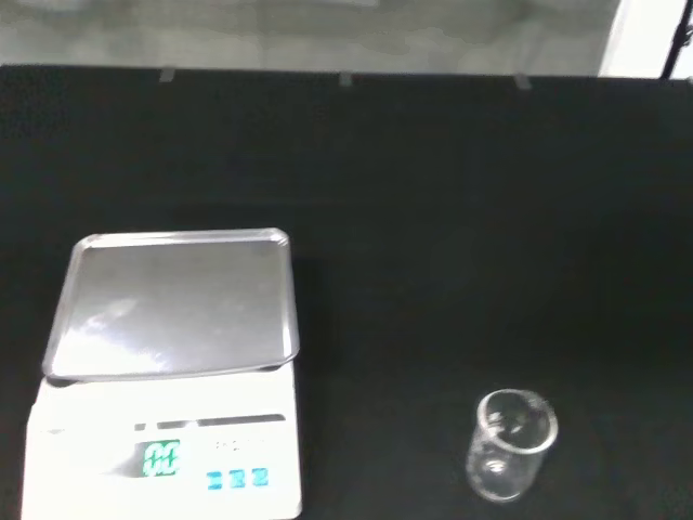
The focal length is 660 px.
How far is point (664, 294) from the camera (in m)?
0.681
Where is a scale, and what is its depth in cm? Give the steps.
Position in the image: (162, 417)
Edges: (44, 374), (292, 374)
Size in the image = 292 - 44 = 248 px
True size ≈ 17.7 cm
Distance from the camera = focal length × true size / size in the image = 660 × 17.7 / 248 = 47.1 cm
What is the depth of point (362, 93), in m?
0.947
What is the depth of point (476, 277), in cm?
68.2
